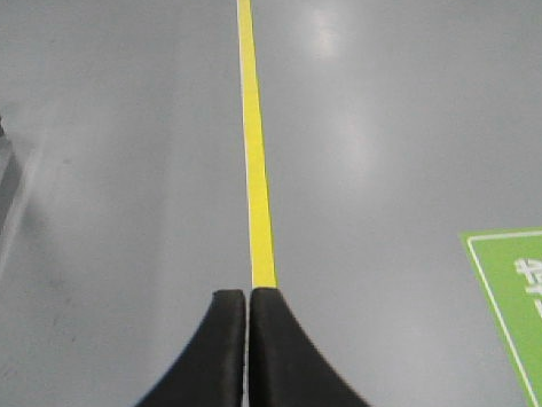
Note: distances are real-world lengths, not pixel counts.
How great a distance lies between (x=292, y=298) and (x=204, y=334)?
1.23 meters

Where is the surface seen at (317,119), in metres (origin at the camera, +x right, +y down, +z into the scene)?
(0.146, -0.263, 1.773)

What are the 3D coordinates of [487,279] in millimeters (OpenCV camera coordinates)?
(495, 173, 1336)

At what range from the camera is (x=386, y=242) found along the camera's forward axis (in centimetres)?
142.1

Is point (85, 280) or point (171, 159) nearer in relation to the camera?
point (85, 280)

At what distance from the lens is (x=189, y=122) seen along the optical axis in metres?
1.58

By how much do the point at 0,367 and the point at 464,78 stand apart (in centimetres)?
158.9

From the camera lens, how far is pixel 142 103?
1656mm

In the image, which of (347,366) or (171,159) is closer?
(347,366)

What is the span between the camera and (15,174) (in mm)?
1478

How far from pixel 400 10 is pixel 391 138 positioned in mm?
775

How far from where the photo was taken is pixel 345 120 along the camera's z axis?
1763 millimetres

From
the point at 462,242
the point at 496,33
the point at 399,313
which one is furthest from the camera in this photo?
the point at 496,33

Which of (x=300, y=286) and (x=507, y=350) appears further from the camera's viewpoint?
(x=300, y=286)

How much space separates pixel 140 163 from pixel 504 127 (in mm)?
1064

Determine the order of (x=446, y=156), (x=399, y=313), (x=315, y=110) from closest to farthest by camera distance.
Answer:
(x=399, y=313) < (x=446, y=156) < (x=315, y=110)

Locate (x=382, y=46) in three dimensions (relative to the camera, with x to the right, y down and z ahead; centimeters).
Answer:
(39.8, -56.6, 204.9)

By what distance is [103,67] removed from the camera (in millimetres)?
1815

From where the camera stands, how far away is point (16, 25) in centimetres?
208.7

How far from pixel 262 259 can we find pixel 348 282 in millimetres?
215

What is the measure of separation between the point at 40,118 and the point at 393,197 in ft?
3.42

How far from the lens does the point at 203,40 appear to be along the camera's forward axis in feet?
6.16

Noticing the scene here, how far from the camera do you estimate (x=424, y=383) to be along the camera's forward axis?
1164 millimetres
